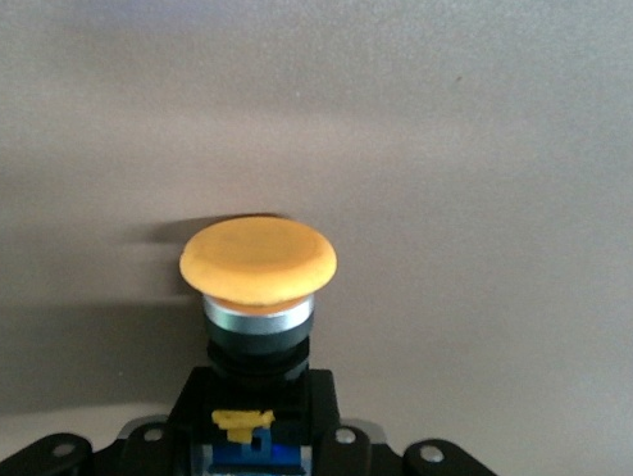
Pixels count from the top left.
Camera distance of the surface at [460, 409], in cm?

20.6 cm

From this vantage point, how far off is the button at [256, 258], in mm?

120 mm

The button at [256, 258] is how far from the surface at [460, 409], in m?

0.130 m

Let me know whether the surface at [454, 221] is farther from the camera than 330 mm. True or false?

False

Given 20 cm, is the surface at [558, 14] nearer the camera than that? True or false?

True

